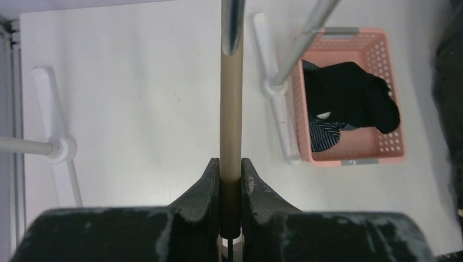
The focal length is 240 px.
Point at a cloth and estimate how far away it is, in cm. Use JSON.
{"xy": [346, 92], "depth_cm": 47.2}
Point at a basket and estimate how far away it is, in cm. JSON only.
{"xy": [341, 45], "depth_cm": 55.8}
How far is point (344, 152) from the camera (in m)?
0.551
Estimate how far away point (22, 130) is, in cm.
51.3
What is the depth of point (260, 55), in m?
0.561
